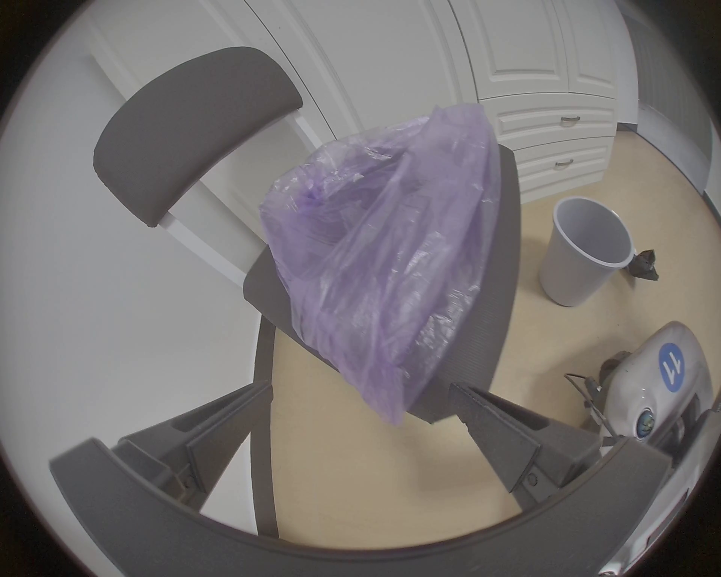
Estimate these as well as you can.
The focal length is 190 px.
Q1. Distance of point (x=472, y=351) from the lens? A rough figure will do.
A1. Looks like 112 mm.

Q2. In the actual world, point (x=354, y=128) is how far from point (x=247, y=191)? A rough figure will do.
A2. I get 350 mm.

Q3. what is distance of point (x=484, y=175) to the camera
A rough figure will do.
A3. It's 152 mm away.

Q4. which of point (x=354, y=128) and point (x=353, y=447) does the camera see from farther away
A4. I'd go with point (x=353, y=447).

